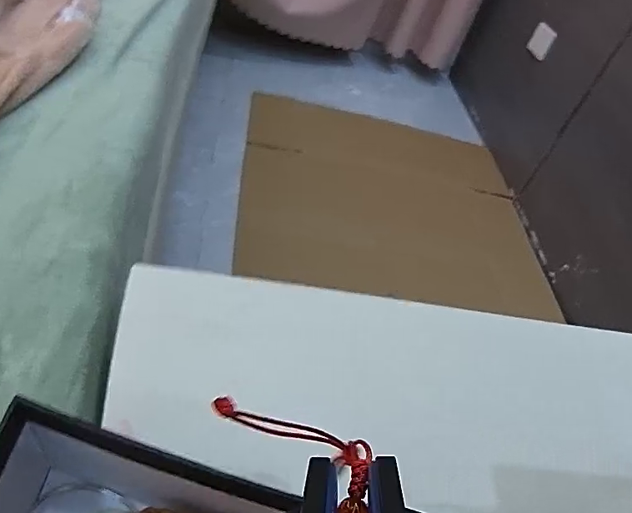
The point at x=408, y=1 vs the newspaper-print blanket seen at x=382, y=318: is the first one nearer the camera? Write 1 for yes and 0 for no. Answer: not found
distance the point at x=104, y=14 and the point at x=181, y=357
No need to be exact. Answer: 42 cm
